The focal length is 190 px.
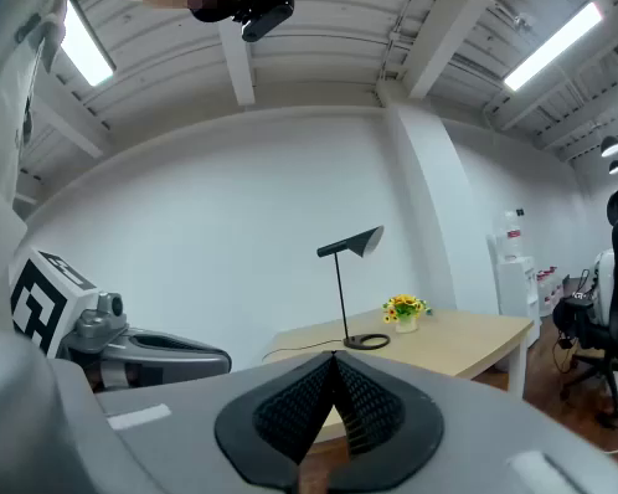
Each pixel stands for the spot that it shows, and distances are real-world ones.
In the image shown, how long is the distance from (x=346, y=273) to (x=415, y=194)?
2.936 feet

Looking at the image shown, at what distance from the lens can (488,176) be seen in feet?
5.364

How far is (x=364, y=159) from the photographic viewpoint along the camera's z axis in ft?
5.010

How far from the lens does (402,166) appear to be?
1.504m

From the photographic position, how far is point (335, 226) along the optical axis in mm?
1399

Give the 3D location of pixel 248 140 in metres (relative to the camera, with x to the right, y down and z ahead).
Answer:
(-0.535, -0.920, 1.518)

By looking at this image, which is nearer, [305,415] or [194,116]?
[305,415]

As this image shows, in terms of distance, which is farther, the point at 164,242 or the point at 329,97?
the point at 329,97

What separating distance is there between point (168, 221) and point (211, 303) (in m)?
0.756

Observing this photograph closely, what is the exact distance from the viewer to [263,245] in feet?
4.436

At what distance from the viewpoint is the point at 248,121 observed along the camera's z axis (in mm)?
1540

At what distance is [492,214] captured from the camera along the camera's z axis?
5.049ft

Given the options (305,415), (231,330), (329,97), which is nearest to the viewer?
(305,415)

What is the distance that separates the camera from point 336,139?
155.5 cm

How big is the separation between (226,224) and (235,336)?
821mm

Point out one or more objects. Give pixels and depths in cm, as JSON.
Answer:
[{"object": "lamp", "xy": [362, 243], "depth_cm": 67.3}]

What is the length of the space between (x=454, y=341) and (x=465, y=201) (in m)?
1.332

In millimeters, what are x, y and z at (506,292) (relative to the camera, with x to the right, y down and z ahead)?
(1733, 375, 1097)
